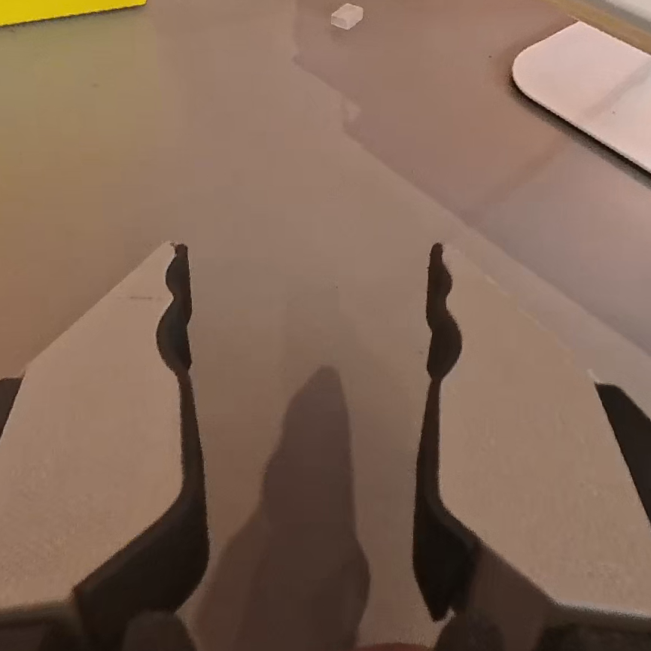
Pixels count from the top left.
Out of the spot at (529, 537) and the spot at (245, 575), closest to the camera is the spot at (529, 537).
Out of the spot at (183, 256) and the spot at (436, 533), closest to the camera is the spot at (436, 533).
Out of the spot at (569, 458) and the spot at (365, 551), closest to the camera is the spot at (569, 458).
